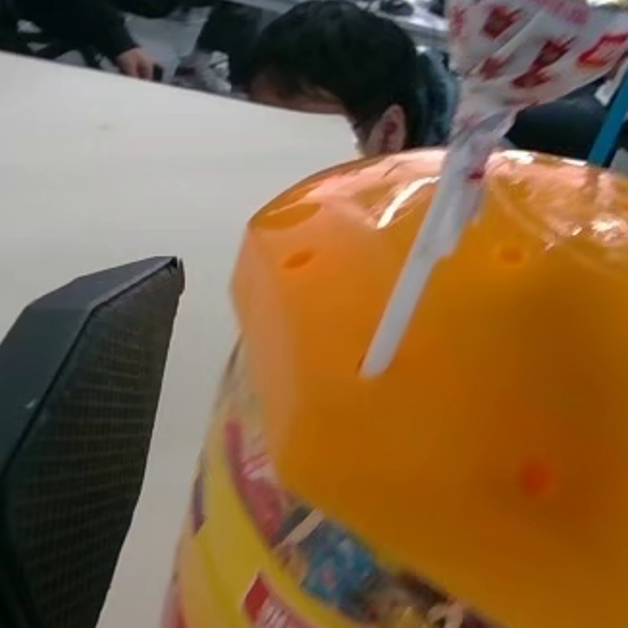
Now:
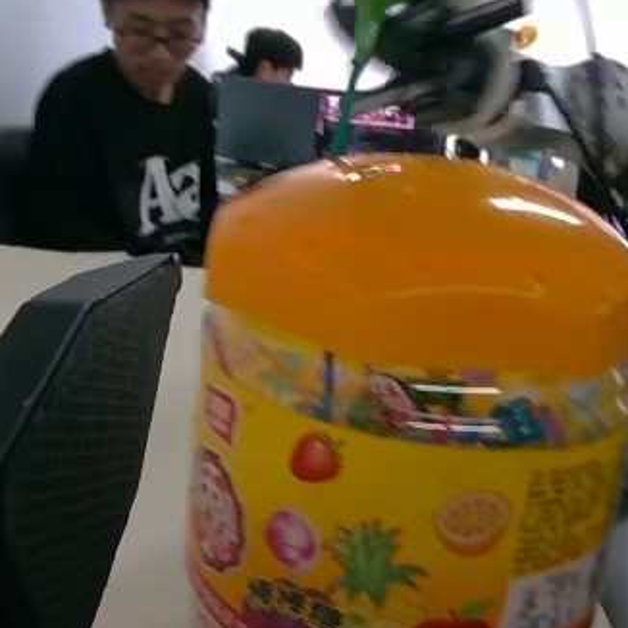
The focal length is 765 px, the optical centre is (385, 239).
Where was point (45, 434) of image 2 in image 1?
on the gripper
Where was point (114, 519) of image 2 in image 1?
on the gripper
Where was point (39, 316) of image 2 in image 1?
on the gripper
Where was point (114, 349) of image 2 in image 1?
on the gripper
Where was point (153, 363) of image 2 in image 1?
on the gripper
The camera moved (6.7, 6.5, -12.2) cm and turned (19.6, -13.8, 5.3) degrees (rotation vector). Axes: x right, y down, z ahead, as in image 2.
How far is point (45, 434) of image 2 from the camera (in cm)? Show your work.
Same point in image 1: it moves with the camera, so can't triangulate
Estimated depth: about 6.3 cm
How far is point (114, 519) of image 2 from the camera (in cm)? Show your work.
Same point in image 1: it moves with the camera, so can't triangulate
Estimated depth: about 7.6 cm
